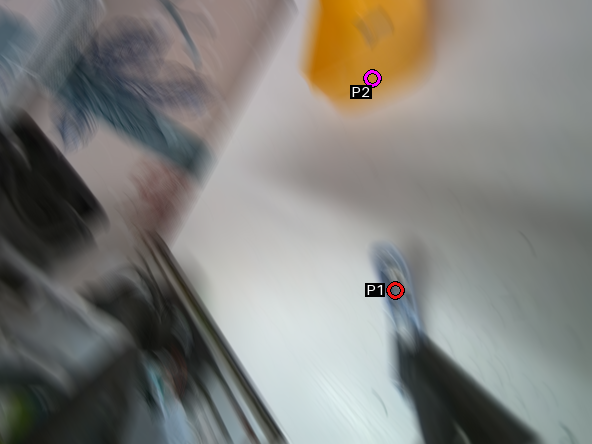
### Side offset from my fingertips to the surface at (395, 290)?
110 millimeters to the right.

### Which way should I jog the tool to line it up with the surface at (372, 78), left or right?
Right.

